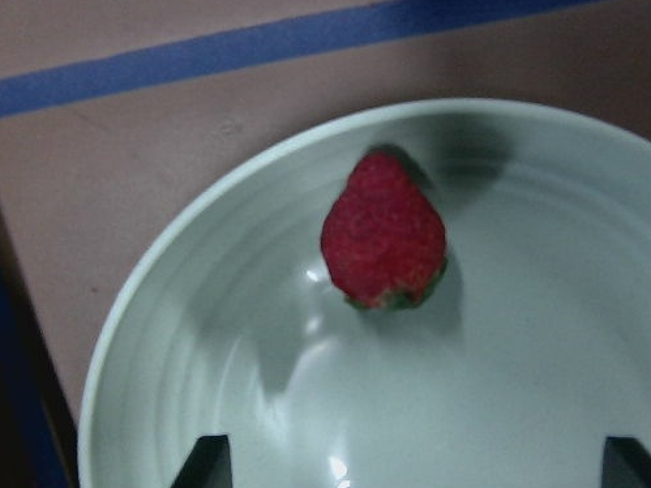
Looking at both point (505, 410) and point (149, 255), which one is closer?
point (149, 255)

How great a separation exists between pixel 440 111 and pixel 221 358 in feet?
0.297

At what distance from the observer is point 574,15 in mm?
155

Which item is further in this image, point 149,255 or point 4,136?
point 4,136

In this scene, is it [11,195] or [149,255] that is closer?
[149,255]

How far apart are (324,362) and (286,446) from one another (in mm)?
29

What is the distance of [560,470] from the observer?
0.176 meters

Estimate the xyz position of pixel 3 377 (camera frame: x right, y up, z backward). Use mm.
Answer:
(-98, -41, -190)

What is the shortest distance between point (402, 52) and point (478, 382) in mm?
94

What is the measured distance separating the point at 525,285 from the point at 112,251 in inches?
4.61

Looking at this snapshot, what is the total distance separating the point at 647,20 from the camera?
0.154 metres

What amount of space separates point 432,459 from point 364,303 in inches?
2.41

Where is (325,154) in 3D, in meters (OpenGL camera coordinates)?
(0.000, 0.022, -0.150)

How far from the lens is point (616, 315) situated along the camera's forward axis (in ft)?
0.535

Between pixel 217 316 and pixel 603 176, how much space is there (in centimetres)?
10.7

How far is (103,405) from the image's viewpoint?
16.2cm

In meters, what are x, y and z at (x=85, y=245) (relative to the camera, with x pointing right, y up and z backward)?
(-0.069, -0.001, -0.179)

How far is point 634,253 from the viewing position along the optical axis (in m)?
0.156

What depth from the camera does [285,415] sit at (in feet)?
0.585

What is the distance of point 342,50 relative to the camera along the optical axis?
16.2 cm

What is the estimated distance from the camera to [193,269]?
0.525ft
